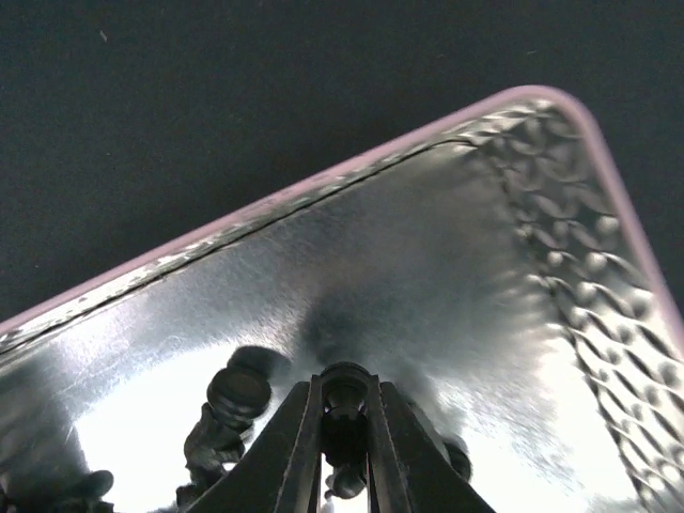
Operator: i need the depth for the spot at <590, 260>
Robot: 10.0 cm
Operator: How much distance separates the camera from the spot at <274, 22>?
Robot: 12.4 cm
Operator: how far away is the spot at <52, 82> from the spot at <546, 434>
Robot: 18.3 cm
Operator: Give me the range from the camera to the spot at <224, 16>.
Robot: 12.3 cm
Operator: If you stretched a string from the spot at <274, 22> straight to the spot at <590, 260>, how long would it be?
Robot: 10.9 cm
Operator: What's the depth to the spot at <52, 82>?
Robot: 12.1 cm
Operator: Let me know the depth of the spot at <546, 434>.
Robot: 13.1 cm
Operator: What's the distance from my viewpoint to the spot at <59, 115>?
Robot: 12.1 cm
